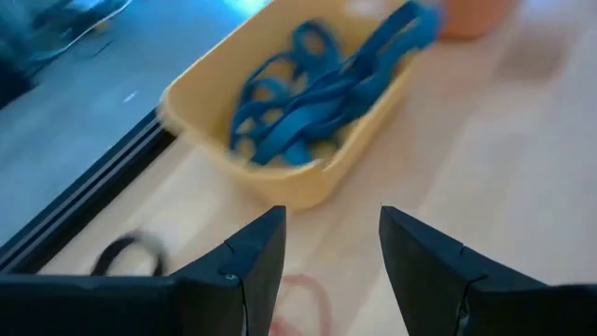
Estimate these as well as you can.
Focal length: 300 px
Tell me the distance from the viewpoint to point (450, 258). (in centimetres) ~6.9 centimetres.
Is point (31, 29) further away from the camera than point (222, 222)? Yep.
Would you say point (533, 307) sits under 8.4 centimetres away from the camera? Yep.
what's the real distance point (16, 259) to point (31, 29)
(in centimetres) ~283.9 centimetres.
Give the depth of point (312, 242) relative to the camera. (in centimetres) ~22.9 centimetres.
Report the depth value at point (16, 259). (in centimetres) ~24.6 centimetres.
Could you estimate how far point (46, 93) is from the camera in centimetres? ~203.0 centimetres.
